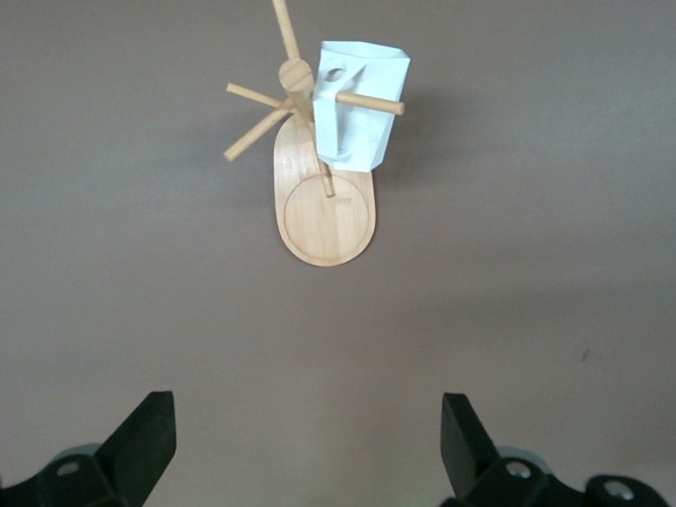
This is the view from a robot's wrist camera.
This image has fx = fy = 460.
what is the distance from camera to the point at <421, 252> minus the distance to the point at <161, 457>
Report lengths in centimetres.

50.2 cm

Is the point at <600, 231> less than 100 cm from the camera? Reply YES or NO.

YES

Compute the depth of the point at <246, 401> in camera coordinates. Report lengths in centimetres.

67.6 cm

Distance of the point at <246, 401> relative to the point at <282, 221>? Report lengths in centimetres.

27.4 cm

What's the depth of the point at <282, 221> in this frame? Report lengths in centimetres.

63.1 cm

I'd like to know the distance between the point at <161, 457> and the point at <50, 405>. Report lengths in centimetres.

68.5 cm

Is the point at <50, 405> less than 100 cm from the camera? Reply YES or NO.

YES

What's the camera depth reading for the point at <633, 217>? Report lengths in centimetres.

63.0 cm

